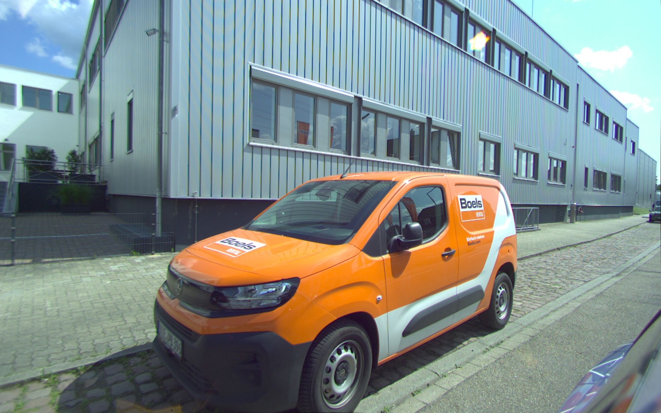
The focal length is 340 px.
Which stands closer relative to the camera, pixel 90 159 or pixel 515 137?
pixel 515 137

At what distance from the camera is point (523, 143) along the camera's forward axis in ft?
59.9

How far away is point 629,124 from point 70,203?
46993mm

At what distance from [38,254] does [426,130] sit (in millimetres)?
11824

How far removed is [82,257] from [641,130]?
58238mm

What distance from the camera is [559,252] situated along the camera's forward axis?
10488 mm

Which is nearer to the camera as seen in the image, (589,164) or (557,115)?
(557,115)

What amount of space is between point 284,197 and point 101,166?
52.7ft

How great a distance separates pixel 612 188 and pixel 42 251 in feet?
133

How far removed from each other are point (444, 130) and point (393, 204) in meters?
12.0

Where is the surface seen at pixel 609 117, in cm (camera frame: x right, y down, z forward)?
(2547, -731, 3066)

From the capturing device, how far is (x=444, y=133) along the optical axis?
1369cm

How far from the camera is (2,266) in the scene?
18.5 feet

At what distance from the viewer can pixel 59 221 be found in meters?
11.8

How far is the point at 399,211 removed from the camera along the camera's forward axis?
2.91m

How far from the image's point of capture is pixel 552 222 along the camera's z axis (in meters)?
21.5

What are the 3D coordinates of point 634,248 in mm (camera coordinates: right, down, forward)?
(11089, 1585, 12295)

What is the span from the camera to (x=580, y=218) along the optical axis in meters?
26.0

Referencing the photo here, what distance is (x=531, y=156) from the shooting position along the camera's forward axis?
19.3 metres

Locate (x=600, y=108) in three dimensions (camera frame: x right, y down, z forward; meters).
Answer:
(22.89, -7.56, 28.51)

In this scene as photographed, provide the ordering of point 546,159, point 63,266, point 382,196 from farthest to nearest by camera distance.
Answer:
point 546,159, point 63,266, point 382,196

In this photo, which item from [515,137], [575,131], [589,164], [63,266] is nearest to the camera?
[63,266]

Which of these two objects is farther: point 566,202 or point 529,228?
point 566,202
